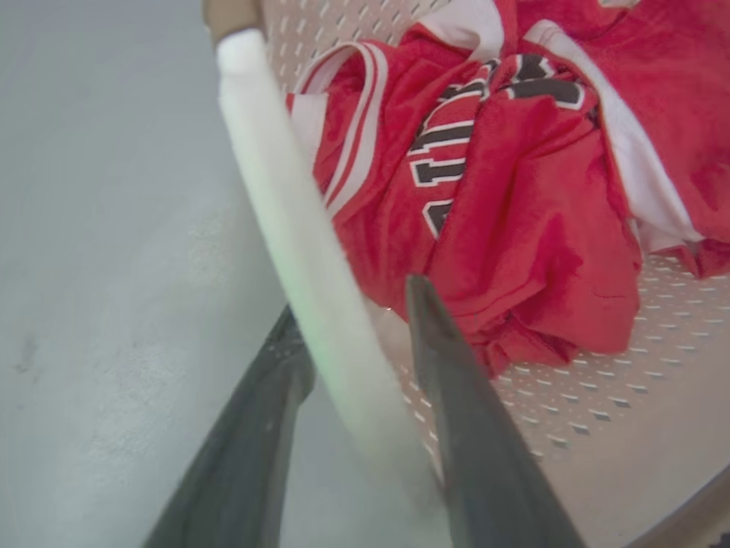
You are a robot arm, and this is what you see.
So how far away from us is the spot at pixel <160, 152> in this picture, in centimetres? Answer in JSON. -> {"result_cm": 22.8}
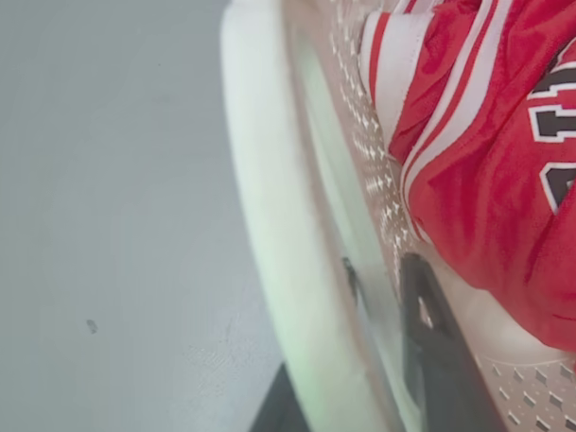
So how far away from us is the spot at pixel <89, 161> in this picture, in centimetres? Answer in JSON. -> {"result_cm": 51.3}
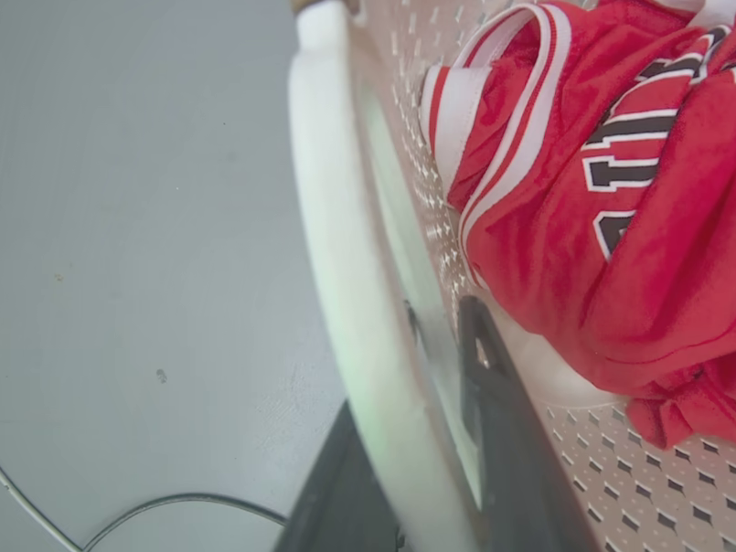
So how far away from us is the spot at pixel <156, 506> in this picture, in centimetres? Answer in JSON. -> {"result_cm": 51.7}
